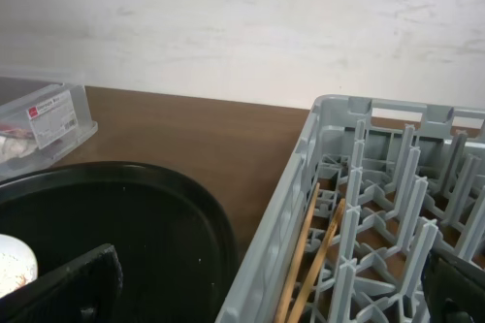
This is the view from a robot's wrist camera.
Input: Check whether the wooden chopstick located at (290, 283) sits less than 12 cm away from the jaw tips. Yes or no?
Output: no
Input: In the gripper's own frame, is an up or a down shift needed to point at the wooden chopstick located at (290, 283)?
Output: down
